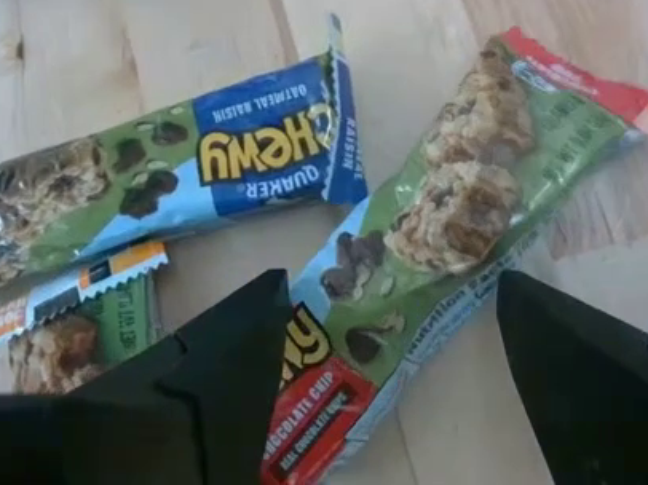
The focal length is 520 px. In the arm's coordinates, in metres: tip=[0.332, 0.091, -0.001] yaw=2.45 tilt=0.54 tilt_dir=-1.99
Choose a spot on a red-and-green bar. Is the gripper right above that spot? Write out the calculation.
Red-and-green bar: at (462, 214)
Where the gripper would land: (394, 290)
Gap right in the picture ≈ 0.013 m
Gap up in the picture ≈ 0.015 m
Picture right, in the arm's axes = (cos(yaw), sin(yaw)) = (cos(2.45), sin(2.45)) = (-0.770, 0.638)
Picture up, in the arm's axes = (-sin(yaw), cos(yaw)) = (-0.638, -0.770)
Move = gap right · picture right + gap up · picture up = 0.013 · (-0.770, 0.638) + 0.015 · (-0.638, -0.770) = (-0.020, -0.003) m
Target = tip + move = (0.332, 0.091) + (-0.020, -0.003) = (0.312, 0.088) m
Length of the move = √((-0.020)² + (-0.003)²) = 0.02022 m
Lined up (within 0.02 m)? 0.02022 ≥ 0.02, so no
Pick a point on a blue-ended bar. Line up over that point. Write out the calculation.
Blue-ended bar: at (128, 184)
Where the gripper would land: (394, 290)
Gap right in the picture ≈ -0.062 m
Gap up in the picture ≈ 0.024 m
Picture right, in the arm's axes = (cos(yaw), sin(yaw)) = (cos(2.45), sin(2.45)) = (-0.770, 0.638)
Picture up, in the arm's axes = (-sin(yaw), cos(yaw)) = (-0.638, -0.770)
Move = gap right · picture right + gap up · picture up = -0.062 · (-0.770, 0.638) + 0.024 · (-0.638, -0.770) = (0.032, -0.058) m
Target = tip + move = (0.332, 0.091) + (0.032, -0.058) = (0.364, 0.033) m
Length of the move = √(0.032² + (-0.058)²) = 0.066 m
Lined up to begin with (within 0.02 m)? 0.066 ≥ 0.02, so no
